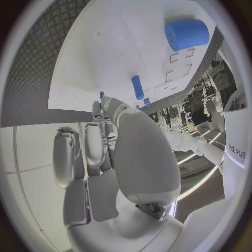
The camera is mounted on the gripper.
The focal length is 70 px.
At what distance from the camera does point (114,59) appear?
Roughly 9.1 cm.

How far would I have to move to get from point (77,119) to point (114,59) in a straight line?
Roughly 27.8 cm.

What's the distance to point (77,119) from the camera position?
Roughly 28.2 cm.

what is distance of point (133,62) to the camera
Roughly 10.5 cm.

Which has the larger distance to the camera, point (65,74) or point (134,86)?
Point (134,86).

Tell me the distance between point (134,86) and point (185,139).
Roughly 40.7 cm.

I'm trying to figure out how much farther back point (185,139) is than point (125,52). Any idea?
Roughly 23.4 cm.

